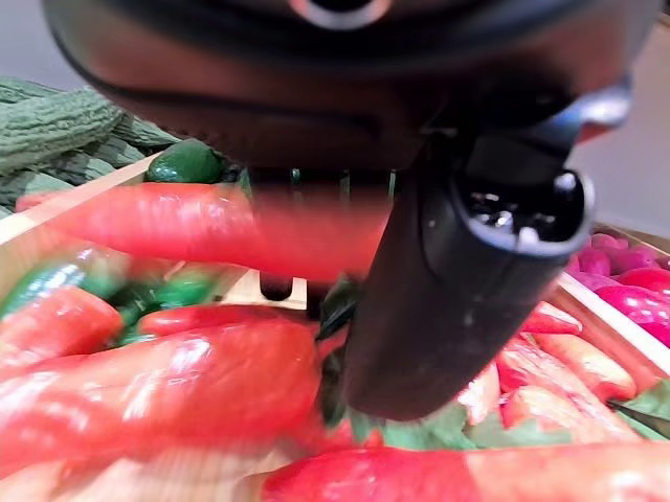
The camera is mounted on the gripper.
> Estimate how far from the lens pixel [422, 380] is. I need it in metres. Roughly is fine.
0.07 m.
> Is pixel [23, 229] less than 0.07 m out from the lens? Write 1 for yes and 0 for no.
0
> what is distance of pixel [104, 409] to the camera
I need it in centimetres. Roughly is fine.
10 cm.
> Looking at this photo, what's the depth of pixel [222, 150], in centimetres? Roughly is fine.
7 cm.
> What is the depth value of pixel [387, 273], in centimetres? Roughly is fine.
6 cm.
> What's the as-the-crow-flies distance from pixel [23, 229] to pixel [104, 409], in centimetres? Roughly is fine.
12 cm.
